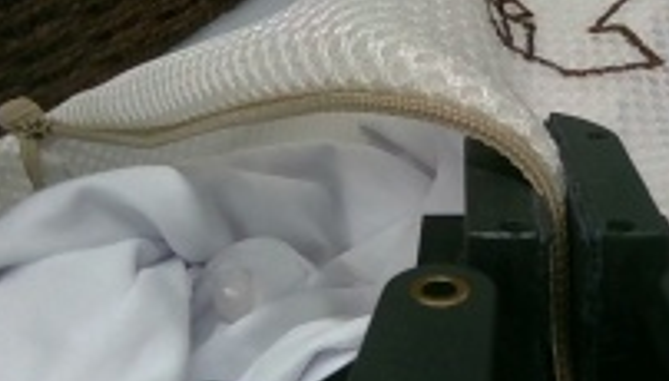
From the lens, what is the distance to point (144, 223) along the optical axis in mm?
155

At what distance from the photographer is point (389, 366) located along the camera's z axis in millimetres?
62

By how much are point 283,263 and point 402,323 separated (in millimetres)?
97

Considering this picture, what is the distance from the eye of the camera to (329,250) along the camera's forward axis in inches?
6.68

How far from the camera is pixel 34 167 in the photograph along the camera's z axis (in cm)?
20.4

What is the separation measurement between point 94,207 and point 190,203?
1.8cm

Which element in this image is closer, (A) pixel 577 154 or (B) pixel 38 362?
(A) pixel 577 154

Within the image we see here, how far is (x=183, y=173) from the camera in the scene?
6.49 inches

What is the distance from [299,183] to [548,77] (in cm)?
7.7

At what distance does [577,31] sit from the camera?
0.204 metres

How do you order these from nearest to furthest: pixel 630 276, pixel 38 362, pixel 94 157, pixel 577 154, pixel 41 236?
1. pixel 630 276
2. pixel 577 154
3. pixel 38 362
4. pixel 41 236
5. pixel 94 157

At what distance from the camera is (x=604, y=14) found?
20.7 centimetres

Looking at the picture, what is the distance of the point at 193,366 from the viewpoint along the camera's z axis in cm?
12.2

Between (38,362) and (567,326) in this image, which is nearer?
(567,326)

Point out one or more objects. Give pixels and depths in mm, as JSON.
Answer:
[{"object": "shirt", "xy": [21, 342], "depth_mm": 124}]

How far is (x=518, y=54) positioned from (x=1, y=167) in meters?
0.143

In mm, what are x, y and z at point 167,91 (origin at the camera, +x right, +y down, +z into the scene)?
(-36, -23, 170)

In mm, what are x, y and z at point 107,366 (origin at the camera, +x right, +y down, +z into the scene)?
(-32, 26, 117)
